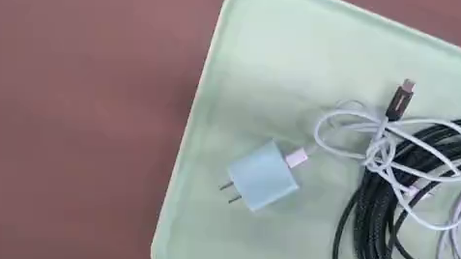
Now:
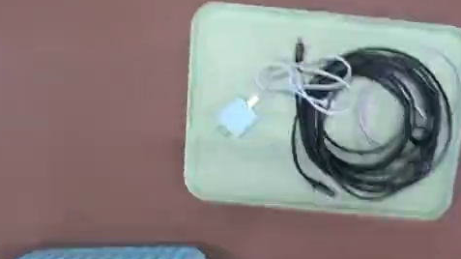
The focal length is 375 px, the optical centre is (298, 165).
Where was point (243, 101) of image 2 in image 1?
[279, 154]
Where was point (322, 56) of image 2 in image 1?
[428, 115]
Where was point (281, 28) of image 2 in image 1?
[374, 50]
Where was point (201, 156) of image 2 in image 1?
[187, 222]
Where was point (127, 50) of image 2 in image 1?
[97, 17]
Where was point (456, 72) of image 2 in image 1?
out of view
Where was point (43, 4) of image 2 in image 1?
out of view
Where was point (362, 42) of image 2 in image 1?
out of view
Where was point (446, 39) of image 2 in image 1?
out of view
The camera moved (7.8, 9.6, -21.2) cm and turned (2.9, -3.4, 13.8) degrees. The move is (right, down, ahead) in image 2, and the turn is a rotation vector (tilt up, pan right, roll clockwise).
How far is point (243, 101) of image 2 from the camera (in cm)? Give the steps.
Same point in image 1: (279, 154)
Lens distortion: small
With the camera's turn undone = (279, 154) rotated by (-2.9, 3.4, -13.8) degrees = (301, 175)
Parallax in y = 175 - 101 = 74 px
Pixels from centre = 175 - 165 = 10 px
Depth = (focal length × move down - pixels from centre × move ahead) / parallax = (375 × 9.6 - 10 × (-21.2)) / 74 = (3600 - (-212)) / 74 = 3812 / 74 = 51.5 cm
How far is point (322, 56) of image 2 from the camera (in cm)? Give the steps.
Same point in image 1: (428, 115)
Lens distortion: small
With the camera's turn undone = (428, 115) rotated by (-2.9, 3.4, -13.8) degrees = (438, 101)
Parallax in x = 438 - 322 = 116 px
Pixels from centre = 438 - 298 = 140 px
Depth = (focal length × move right - pixels from centre × move ahead) / parallax = (375 × 7.8 - 140 × (-21.2)) / 116 = (2925 - (-2968)) / 116 = 5893 / 116 = 50.8 cm
